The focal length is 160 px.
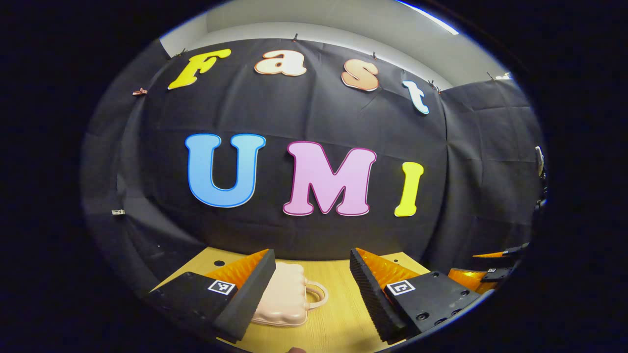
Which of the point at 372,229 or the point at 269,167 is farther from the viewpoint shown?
the point at 372,229

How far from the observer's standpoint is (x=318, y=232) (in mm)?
636

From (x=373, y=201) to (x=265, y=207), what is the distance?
17.82 inches

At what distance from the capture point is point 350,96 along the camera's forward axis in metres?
0.612

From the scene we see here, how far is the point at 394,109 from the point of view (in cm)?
66.6

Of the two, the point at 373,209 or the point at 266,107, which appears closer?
the point at 266,107

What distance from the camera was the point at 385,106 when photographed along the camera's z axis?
655mm

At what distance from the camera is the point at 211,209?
53.7 cm

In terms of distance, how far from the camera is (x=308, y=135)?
1.923 feet

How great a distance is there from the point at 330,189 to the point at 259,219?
31.5 centimetres

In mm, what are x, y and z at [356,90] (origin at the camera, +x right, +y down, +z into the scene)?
(185, -476, 620)

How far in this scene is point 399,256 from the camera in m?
0.721

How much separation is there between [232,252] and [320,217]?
1.540ft

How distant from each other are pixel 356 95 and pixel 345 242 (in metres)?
0.767

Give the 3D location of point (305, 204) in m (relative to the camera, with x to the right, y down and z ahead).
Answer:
(-0.046, 0.106, 0.600)

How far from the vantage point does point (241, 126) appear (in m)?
0.525

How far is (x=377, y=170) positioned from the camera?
652mm

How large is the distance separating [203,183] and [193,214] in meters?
0.198

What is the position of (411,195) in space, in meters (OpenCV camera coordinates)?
(0.476, 0.090, 0.702)

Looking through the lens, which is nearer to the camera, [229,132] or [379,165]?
[229,132]

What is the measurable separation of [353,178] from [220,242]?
2.221 ft
